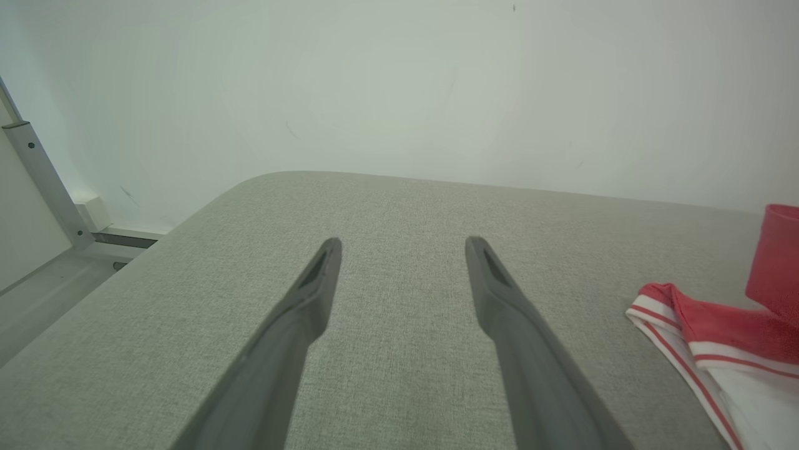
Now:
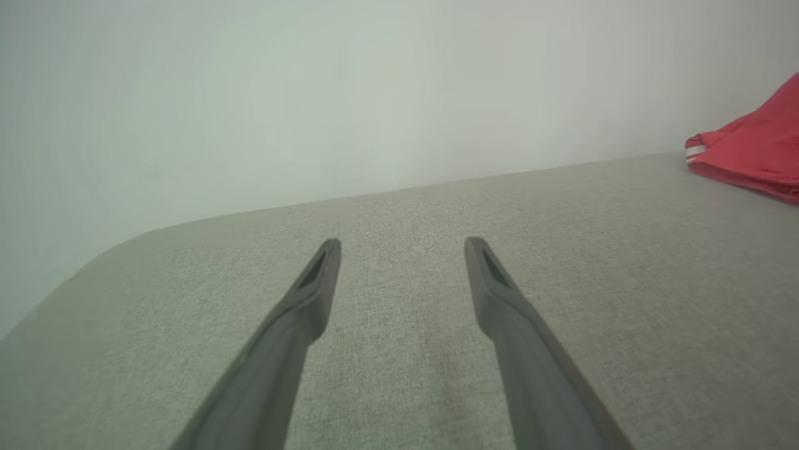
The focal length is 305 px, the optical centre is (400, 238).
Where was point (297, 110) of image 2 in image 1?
[411, 104]
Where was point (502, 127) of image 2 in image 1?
[578, 153]
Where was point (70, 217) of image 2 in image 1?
[219, 147]
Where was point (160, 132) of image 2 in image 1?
[305, 99]
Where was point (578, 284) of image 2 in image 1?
[602, 267]
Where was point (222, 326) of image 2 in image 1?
[359, 235]
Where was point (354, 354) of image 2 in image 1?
[445, 266]
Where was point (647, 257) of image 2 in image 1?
[660, 265]
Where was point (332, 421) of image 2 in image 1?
[430, 293]
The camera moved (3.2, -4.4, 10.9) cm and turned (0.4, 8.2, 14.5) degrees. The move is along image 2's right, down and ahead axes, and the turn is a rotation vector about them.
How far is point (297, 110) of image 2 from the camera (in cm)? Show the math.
Same point in image 1: (411, 104)
Lens distortion: small
With the camera's turn undone = (411, 104) rotated by (-0.4, -8.2, -14.5) degrees = (334, 112)
Shift in x = 334 - 297 = 37 px
Pixels from centre = 334 - 400 = -66 px
Depth = (focal length * move right - pixels from centre * move ahead) / shift = (305 * 3.2 - (-66) * 10.9) / 37 = (976 - (-719.4)) / 37 = 1695.4 / 37 = 45.8 cm
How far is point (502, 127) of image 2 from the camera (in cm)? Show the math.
Same point in image 1: (578, 153)
Lens distortion: small
With the camera's turn undone = (578, 153) rotated by (-0.4, -8.2, -14.5) degrees = (500, 127)
Shift in x = 500 - 502 = -2 px, too small to triangulate
Estimated depth: about 51.2 cm
